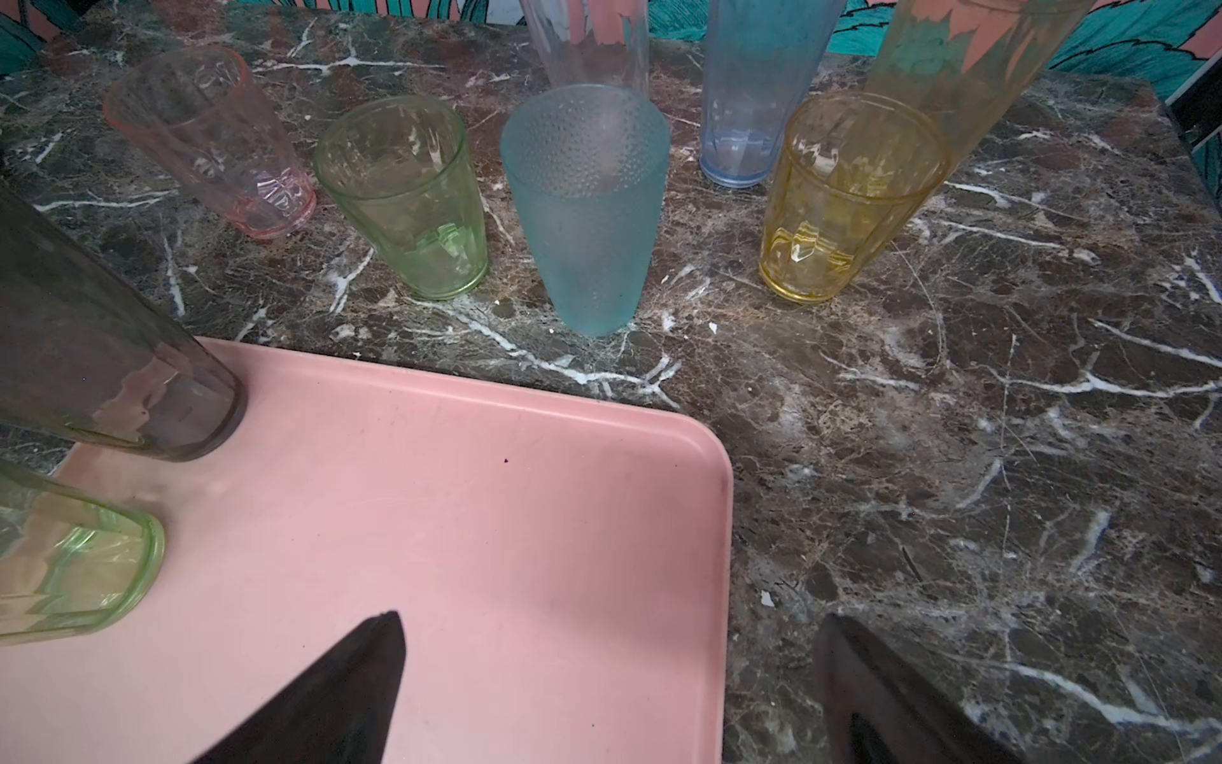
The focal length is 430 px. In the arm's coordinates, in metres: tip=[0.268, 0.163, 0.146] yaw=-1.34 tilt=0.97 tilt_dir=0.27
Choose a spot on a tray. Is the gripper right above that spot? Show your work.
Tray: pixel (519, 516)
Spot straight below the gripper: (616, 643)
Gap right in the image ≈ -0.053 m
Gap up in the image ≈ 0.059 m
Image right, in the arm's axes = (cos(yaw), sin(yaw)) = (cos(-1.34), sin(-1.34)) = (0.229, -0.973)
Image up, in the arm's axes = (-sin(yaw), cos(yaw)) = (0.973, 0.229)
Move = gap right · image right + gap up · image up = -0.053 · (0.229, -0.973) + 0.059 · (0.973, 0.229) = (0.045, 0.065) m
New position = tip + move = (0.268, 0.163) + (0.045, 0.065) = (0.313, 0.228) m
Length of the move = √(0.045² + 0.065²) = 0.079 m
Lined up (within 0.02 m)? 0.079 ≥ 0.02, so no
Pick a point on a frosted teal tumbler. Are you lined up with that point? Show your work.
Frosted teal tumbler: pixel (600, 123)
Spot straight below the gripper: (616, 643)
Gap right in the image ≈ -0.001 m
Gap up in the image ≈ 0.221 m
Image right, in the arm's axes = (cos(yaw), sin(yaw)) = (cos(-1.34), sin(-1.34)) = (0.229, -0.973)
Image up, in the arm's axes = (-sin(yaw), cos(yaw)) = (0.973, 0.229)
Move = gap right · image right + gap up · image up = -0.001 · (0.229, -0.973) + 0.221 · (0.973, 0.229) = (0.215, 0.052) m
New position = tip + move = (0.268, 0.163) + (0.215, 0.052) = (0.483, 0.215) m
Length of the move = √(0.215² + 0.052²) = 0.221 m
Lined up (within 0.02 m)? 0.221 ≥ 0.02, so no
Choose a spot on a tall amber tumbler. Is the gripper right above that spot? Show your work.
Tall amber tumbler: pixel (965, 54)
Spot straight below the gripper: (616, 643)
Gap right in the image ≈ 0.180 m
Gap up in the image ≈ 0.238 m
Image right, in the arm's axes = (cos(yaw), sin(yaw)) = (cos(-1.34), sin(-1.34)) = (0.229, -0.973)
Image up, in the arm's axes = (-sin(yaw), cos(yaw)) = (0.973, 0.229)
Move = gap right · image right + gap up · image up = 0.180 · (0.229, -0.973) + 0.238 · (0.973, 0.229) = (0.273, -0.121) m
New position = tip + move = (0.268, 0.163) + (0.273, -0.121) = (0.541, 0.042) m
Length of the move = √(0.273² + (-0.121)²) = 0.299 m
Lined up (within 0.02 m)? 0.299 ≥ 0.02, so no
